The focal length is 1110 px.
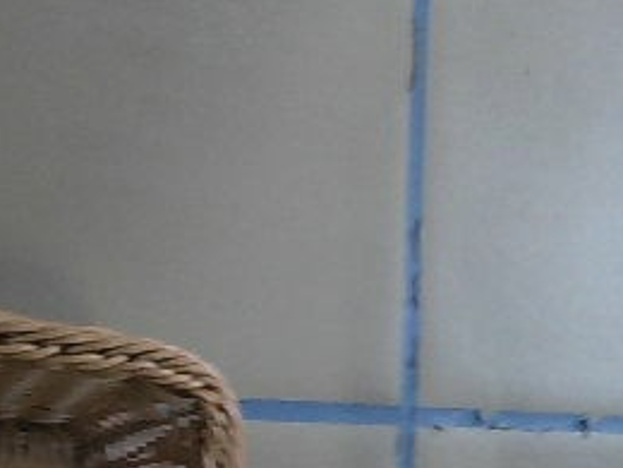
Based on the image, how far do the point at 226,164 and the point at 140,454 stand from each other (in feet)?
0.497

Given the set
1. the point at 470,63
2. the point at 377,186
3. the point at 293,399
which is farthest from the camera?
the point at 470,63

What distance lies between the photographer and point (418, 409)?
0.587 meters

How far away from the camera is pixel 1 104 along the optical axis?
18.68 inches

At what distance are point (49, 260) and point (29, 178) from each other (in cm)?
3.4

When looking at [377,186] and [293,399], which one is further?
[377,186]

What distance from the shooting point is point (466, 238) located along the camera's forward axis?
0.627m

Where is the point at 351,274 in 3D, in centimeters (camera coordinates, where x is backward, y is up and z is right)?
(-57.4, -2.1, 2.0)

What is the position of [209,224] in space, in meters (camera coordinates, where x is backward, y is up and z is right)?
(-0.527, 0.004, -0.047)

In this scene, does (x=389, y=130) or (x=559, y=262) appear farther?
(x=559, y=262)

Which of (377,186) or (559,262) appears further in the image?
(559,262)

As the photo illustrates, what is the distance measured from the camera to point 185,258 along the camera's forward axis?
0.517 metres

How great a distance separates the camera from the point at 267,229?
1.791 feet

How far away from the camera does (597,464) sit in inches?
26.46

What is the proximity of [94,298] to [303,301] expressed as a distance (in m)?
0.111

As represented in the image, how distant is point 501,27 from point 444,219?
0.127 m

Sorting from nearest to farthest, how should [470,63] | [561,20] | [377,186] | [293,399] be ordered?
[293,399] → [377,186] → [470,63] → [561,20]

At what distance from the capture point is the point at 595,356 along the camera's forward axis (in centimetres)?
68.3

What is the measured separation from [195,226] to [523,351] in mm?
227

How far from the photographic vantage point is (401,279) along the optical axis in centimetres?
59.4

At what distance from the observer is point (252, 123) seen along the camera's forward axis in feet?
1.801

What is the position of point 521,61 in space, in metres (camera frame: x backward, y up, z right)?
(-0.672, 0.102, 0.125)

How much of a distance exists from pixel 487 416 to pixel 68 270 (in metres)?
0.260
